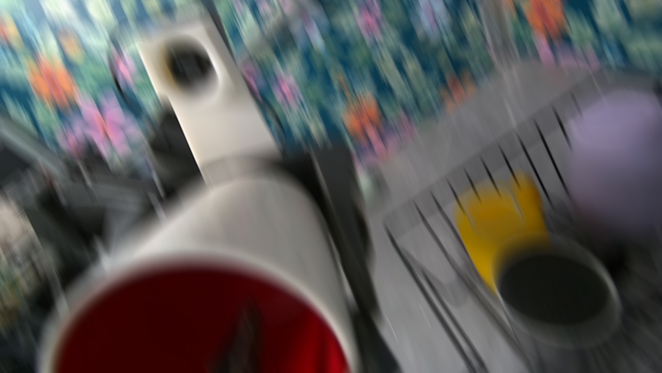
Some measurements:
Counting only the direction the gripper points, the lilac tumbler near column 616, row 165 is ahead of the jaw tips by 16 centimetres.
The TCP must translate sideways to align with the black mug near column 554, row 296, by 21 centimetres right.
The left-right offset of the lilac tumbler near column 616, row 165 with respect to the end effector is 30 centimetres right.
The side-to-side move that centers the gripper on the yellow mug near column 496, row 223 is 21 centimetres right.
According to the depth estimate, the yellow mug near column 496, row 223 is 29 centimetres from the camera.
